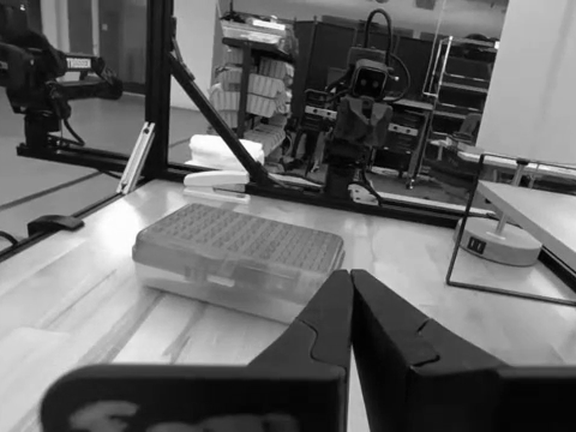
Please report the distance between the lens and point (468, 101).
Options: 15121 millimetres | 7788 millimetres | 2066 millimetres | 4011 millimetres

4011 millimetres

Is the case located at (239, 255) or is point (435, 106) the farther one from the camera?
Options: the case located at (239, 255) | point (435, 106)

point (435, 106)

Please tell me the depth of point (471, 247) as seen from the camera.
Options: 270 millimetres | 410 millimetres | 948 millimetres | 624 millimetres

624 millimetres

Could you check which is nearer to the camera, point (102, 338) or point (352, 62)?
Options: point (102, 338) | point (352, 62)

point (102, 338)

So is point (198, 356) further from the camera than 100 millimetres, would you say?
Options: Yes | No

Yes

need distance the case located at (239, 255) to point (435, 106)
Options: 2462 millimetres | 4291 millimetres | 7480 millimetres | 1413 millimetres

4291 millimetres

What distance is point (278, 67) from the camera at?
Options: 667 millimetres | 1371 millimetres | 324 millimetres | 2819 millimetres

2819 millimetres

